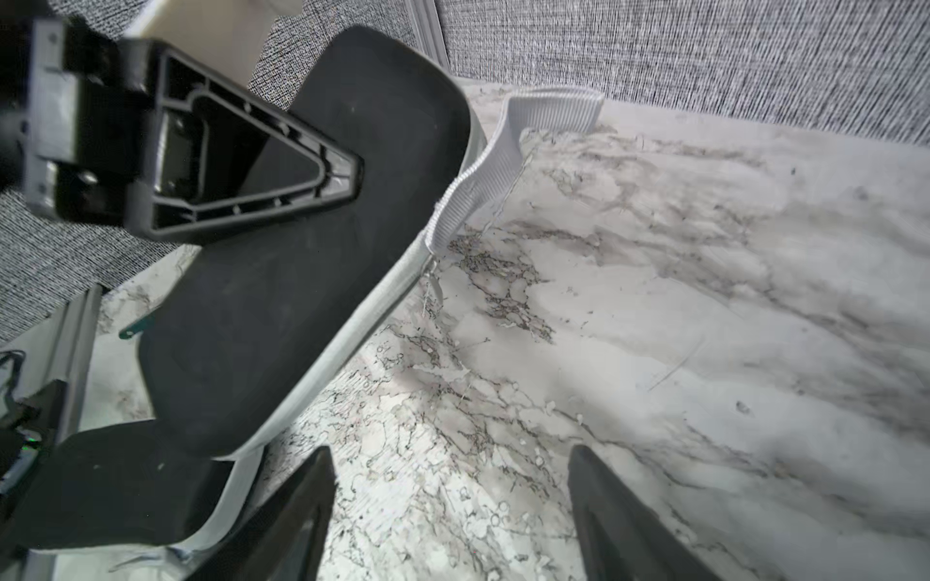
in gripper frame, up/down to the grey zip tape at (499, 172)? I need it in inches. No need to be exact.
Looks like 3 inches up.
In order to align with the grey zip tape at (499, 172), should the arm translate left or right?
Hmm, right.
Camera distance of the grey zip tape at (499, 172)? I need it in inches. No need to be exact.
5 inches or so.
